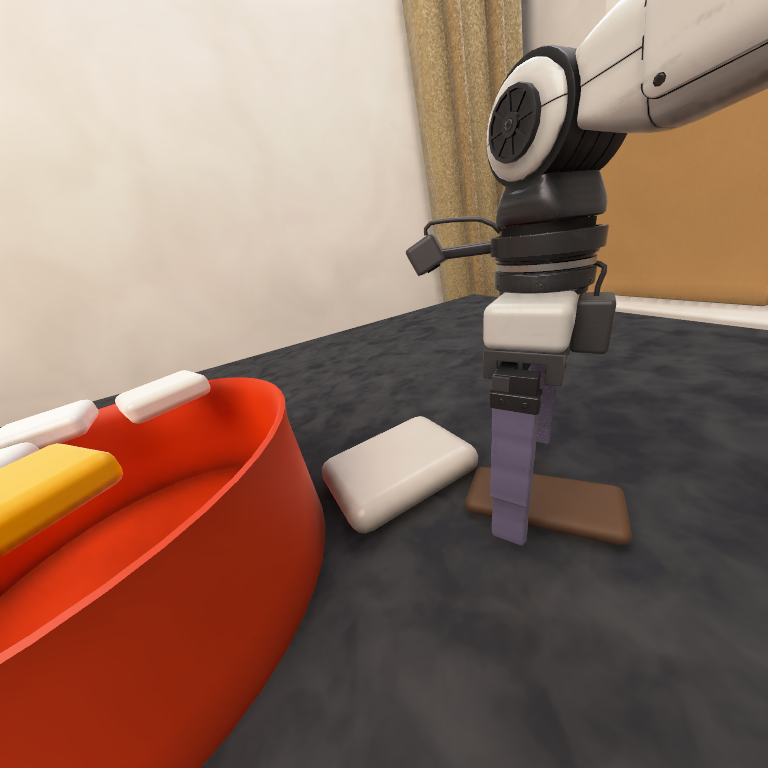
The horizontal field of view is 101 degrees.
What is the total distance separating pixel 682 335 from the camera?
551 millimetres

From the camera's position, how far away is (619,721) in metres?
0.17

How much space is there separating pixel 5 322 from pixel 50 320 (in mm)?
129

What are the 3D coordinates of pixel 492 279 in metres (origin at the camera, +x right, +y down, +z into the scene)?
(0.513, -0.494, 1.483)

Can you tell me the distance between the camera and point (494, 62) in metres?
1.16

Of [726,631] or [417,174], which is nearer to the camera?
[726,631]

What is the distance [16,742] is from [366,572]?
0.650 ft

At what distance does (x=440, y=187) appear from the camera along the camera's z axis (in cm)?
128.7

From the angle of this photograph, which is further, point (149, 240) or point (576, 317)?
point (149, 240)

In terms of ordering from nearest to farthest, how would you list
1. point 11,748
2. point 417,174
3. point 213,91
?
1. point 11,748
2. point 213,91
3. point 417,174

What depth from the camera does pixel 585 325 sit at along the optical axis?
0.21m

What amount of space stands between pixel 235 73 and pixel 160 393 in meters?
1.33

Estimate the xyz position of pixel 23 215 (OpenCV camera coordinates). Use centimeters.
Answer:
(-119.0, -55.6, 103.5)

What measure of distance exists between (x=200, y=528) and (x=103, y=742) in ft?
0.32

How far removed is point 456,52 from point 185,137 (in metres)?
0.99

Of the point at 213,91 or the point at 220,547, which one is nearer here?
the point at 220,547

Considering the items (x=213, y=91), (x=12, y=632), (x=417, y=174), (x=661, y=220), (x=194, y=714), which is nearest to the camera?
(x=194, y=714)

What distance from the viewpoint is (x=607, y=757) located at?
6.11 inches

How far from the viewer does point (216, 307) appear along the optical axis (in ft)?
4.20

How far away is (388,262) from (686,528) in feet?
4.47

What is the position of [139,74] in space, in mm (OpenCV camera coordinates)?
(-784, -992, 1005)

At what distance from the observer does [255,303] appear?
4.323ft

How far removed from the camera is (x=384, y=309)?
148.4 centimetres
